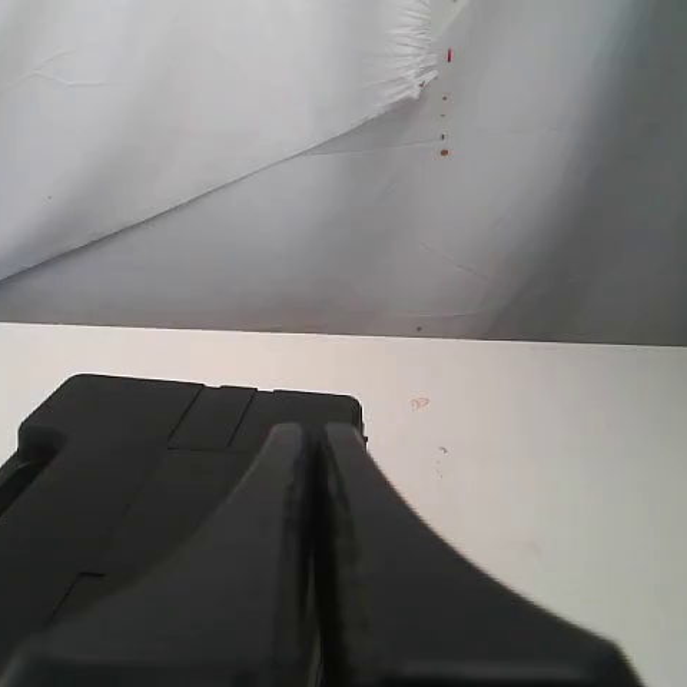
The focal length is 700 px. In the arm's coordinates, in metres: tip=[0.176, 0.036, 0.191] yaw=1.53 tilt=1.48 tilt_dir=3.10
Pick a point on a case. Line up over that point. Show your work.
Case: pixel (135, 488)
Going straight down, the gripper lands: below the image
Offset right in the image: about -0.092 m
Offset up in the image: about 0.219 m
Image right, in the arm's axes = (cos(yaw), sin(yaw)) = (cos(1.53), sin(1.53)) = (0.041, 0.999)
Image up, in the arm's axes = (-sin(yaw), cos(yaw)) = (-0.999, 0.041)
Move = offset right * image right + offset up * image up = -0.092 * (0.041, 0.999) + 0.219 * (-0.999, 0.041) = (-0.223, -0.083) m
New position = tip + move = (0.176, 0.036) + (-0.223, -0.083) = (-0.047, -0.047) m
Length of the move = sqrt((-0.223)^2 + (-0.083)^2) = 0.238 m
Lined up to begin with (within 0.02 m)? 0.238 >= 0.02, so no
